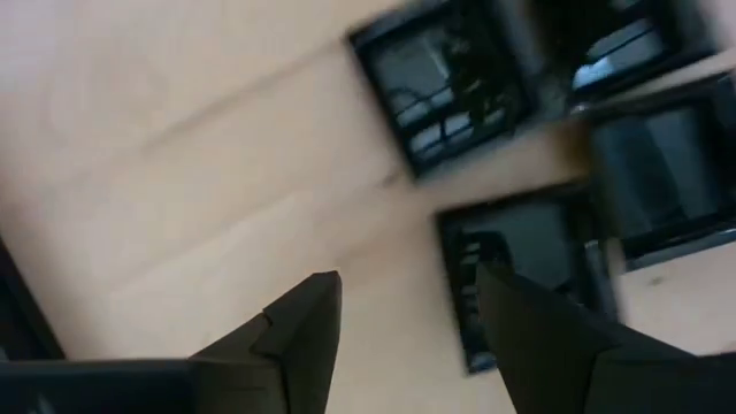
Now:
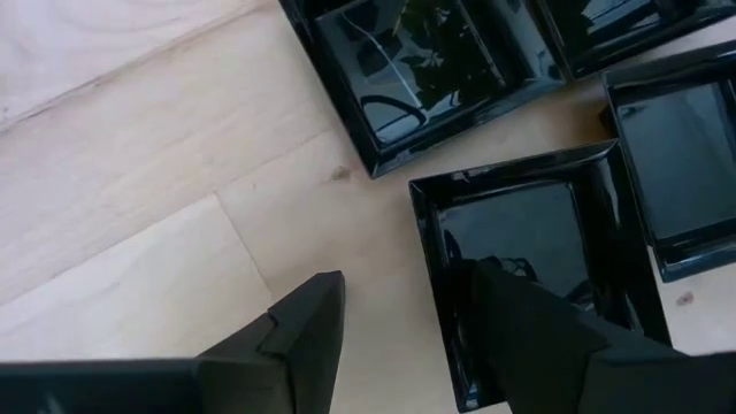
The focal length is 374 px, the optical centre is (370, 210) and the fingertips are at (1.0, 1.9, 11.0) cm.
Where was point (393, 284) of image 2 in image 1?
[414, 276]
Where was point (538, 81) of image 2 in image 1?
[540, 116]
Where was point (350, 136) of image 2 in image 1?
[400, 149]
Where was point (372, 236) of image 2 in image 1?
[410, 229]
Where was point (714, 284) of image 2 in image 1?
[681, 271]
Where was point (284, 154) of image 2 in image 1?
[348, 164]
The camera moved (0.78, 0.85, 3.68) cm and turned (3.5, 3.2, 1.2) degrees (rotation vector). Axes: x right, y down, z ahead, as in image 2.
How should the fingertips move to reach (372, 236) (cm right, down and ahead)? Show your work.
Same point in image 1: (410, 229)
Lens distortion: small
Corrected for the turn = (410, 229) rotated by (-3.5, -3.2, -1.2) degrees = (390, 251)
Shift in x = 390 - 372 = 18 px
Pixels from centre = 390 - 370 = 20 px
Depth = (focal length × move right - pixels from centre × move ahead) / shift = (374 × 0.78 - 20 × 3.68) / 18 = (291.72 - 73.6) / 18 = 218.12 / 18 = 12.1 cm
Right of the camera = (x - centre x) × depth / focal length = (372 - 370) × 12.1 / 374 = 0.1 cm
Down from the camera = (y - centre y) × depth / focal length = (236 - 210) × 12.1 / 374 = 0.8 cm
From the fingertips = (right, down, depth) - fingertips = (0.1, 0.8, 12.1) - (1.0, 1.9, 11.0) = (-0.9, -1.1, 1.1) cm
Between the fingers? maybe
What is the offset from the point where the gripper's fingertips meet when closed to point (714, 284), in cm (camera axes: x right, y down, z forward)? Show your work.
Same point in image 1: (681, 271)
Lens distortion: small
Corrected for the turn = (681, 271) rotated by (-3.5, -3.2, -1.2) degrees = (652, 285)
Shift in x = 652 - 714 = -62 px
Pixels from centre = 652 - 370 = 282 px
Depth = (focal length × move right - pixels from centre × move ahead) / shift = (374 × 0.78 - 282 × 3.68) / (-62) = (291.72 - 1037.76) / (-62) = -746.04 / (-62) = 12.0 cm
Right of the camera ≈ 11.2 cm
Down from the camera ≈ 2.4 cm
From the fingertips = (right, down, depth) - fingertips = (11.2, 2.4, 12.0) - (1.0, 1.9, 11.0) = (10.2, 0.5, 1.0) cm
Between the fingers? no
